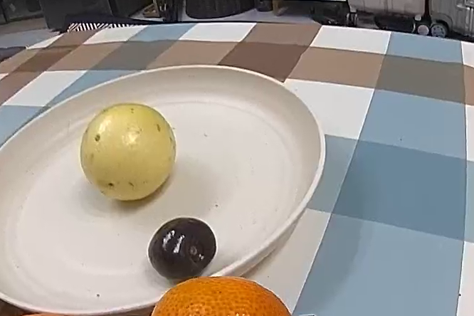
Suppose two copies of the yellow-green fruit at (129, 142) slid sideways at the same speed in opposite directions. Which way, left or right, is the one that exits the photo last going? right
Which side edge of the image, left or right, would the plate at (47, 241) reach if pushed sideways along the longest route out? right
